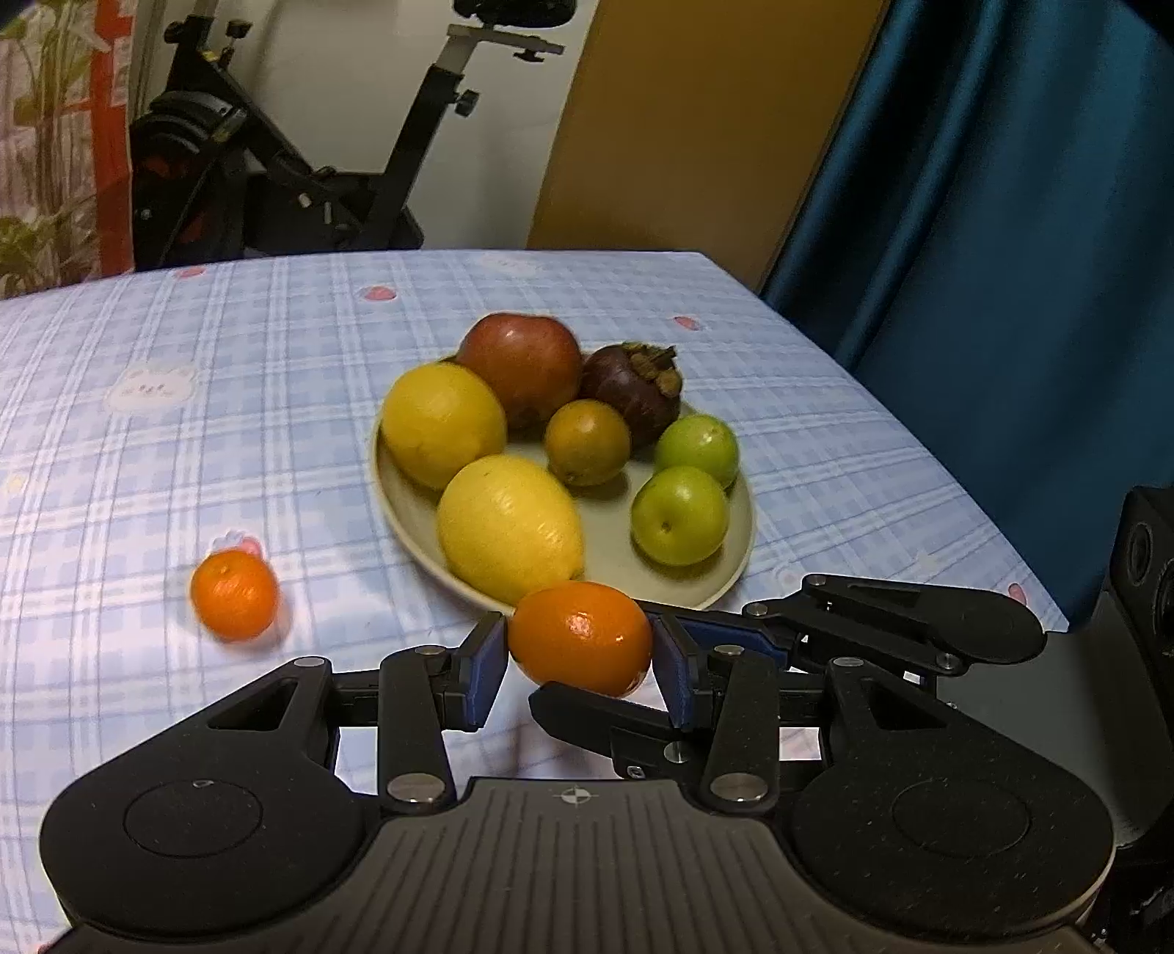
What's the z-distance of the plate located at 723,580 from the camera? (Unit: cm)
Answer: 24.1 centimeters.
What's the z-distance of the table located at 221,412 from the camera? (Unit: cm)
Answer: 25.8 centimeters.
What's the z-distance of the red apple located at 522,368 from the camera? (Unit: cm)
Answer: 26.3 centimeters.
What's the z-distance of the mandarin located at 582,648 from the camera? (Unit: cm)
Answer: 13.2 centimeters.
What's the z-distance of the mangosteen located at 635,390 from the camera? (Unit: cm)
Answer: 28.3 centimeters.
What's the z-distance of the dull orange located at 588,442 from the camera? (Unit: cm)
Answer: 25.8 centimeters.
